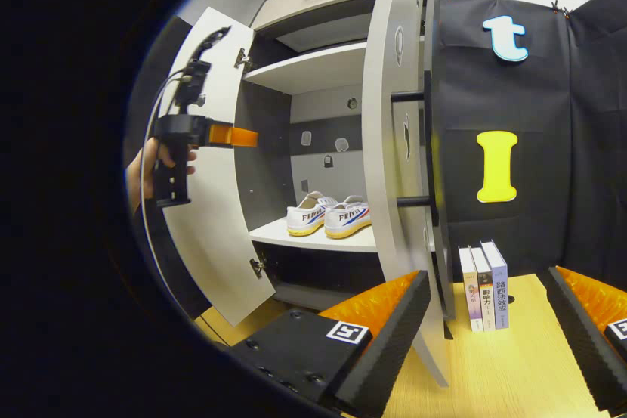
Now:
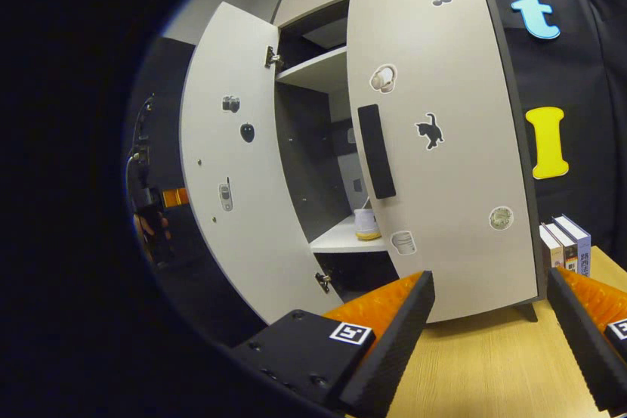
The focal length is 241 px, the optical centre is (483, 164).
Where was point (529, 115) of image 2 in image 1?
[480, 137]
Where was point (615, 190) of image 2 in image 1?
[564, 220]
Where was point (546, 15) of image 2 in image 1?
[517, 36]
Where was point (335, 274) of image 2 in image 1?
[269, 263]
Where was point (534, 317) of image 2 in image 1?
[450, 335]
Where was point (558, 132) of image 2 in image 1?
[509, 158]
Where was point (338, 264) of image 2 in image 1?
[271, 254]
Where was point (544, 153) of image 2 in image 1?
[491, 177]
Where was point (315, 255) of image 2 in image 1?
[252, 243]
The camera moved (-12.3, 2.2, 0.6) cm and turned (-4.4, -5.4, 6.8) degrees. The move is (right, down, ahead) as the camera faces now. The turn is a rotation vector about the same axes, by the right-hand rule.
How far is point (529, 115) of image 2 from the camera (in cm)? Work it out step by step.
Same point in image 1: (480, 137)
Lens distortion: too large to triangulate
Depth by eye ≈ 88.9 cm
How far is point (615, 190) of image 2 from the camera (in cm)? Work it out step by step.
Same point in image 1: (564, 220)
Lens distortion: too large to triangulate
Depth by eye ≈ 101.0 cm
